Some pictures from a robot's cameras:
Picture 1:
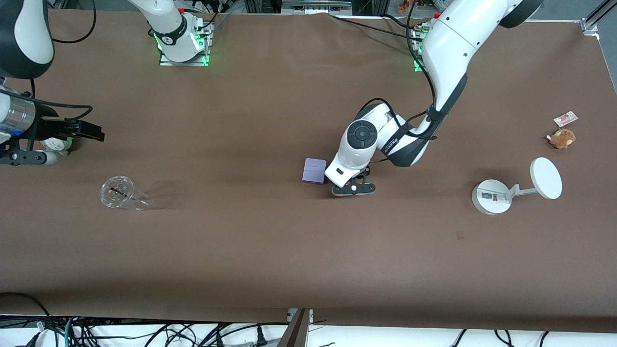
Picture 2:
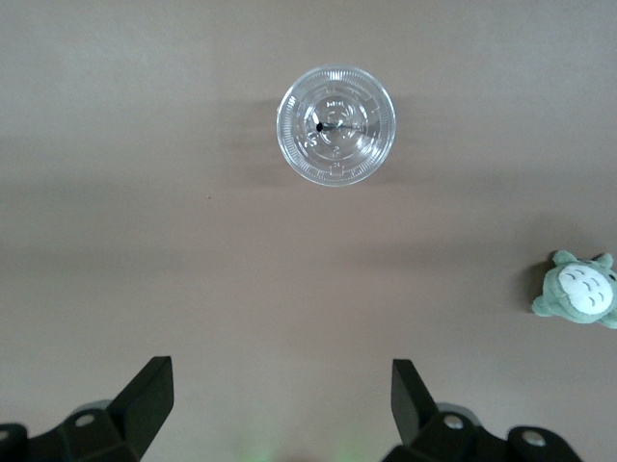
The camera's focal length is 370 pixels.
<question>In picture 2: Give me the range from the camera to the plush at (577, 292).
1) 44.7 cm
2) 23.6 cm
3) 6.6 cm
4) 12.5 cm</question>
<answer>1)</answer>
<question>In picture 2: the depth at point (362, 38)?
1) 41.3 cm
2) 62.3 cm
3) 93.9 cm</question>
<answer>1)</answer>
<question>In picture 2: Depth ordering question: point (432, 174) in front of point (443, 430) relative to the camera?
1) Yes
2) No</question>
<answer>2)</answer>
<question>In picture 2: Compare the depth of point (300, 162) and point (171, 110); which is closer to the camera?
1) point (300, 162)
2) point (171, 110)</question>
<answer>1)</answer>
